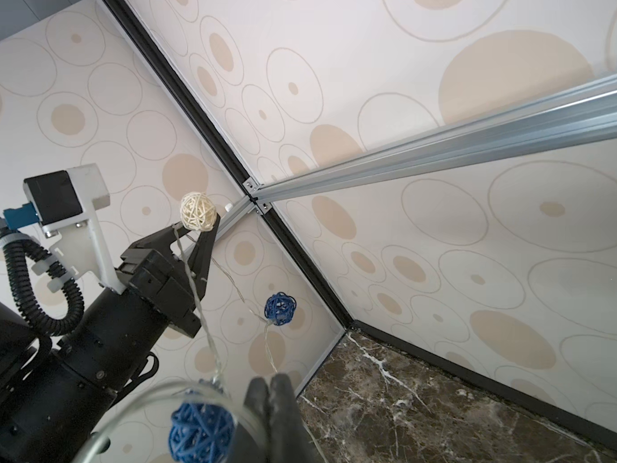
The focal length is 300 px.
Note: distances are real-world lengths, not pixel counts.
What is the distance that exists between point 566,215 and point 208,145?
24.72 inches

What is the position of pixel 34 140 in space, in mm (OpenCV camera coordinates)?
(-529, -164, 508)

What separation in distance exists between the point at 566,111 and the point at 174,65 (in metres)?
0.652

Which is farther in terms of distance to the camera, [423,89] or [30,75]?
[30,75]

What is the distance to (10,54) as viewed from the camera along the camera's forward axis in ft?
1.593

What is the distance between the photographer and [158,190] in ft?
2.073

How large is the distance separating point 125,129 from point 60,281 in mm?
520

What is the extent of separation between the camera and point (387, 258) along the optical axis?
1.842 feet

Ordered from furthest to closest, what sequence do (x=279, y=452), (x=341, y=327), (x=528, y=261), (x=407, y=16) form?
1. (x=341, y=327)
2. (x=528, y=261)
3. (x=407, y=16)
4. (x=279, y=452)

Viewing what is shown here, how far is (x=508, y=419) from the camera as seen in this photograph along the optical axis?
499 millimetres

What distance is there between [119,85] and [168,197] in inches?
9.58

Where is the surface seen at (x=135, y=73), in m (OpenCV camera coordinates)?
(-0.379, -0.324, 0.603)

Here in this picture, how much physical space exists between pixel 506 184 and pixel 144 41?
0.690 meters

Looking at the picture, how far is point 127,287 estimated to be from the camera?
0.683 ft

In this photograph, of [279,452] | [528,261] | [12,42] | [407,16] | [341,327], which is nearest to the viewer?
[279,452]

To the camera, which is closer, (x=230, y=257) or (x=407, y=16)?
(x=407, y=16)

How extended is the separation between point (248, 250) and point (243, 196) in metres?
0.126

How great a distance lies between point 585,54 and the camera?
0.720 ft

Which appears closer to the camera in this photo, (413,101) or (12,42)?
(413,101)

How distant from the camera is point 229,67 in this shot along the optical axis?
0.482 m

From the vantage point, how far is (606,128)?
212mm

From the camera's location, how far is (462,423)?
52.6 centimetres

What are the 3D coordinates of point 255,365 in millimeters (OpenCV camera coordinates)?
(-139, 315, 761)
